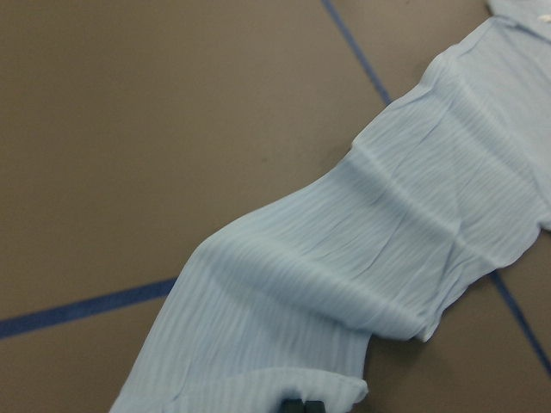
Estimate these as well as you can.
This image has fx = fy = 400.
The distance from the camera to the spot at (236, 323) is 233 mm.
The distance between the lens and the spot at (87, 71) is 312 mm.
The image puts the spot at (195, 175) at a depth of 284 mm.
The distance from the camera to the spot at (293, 242) is 273 mm.
The spot at (2, 28) lies at roughly 315 mm from the camera.
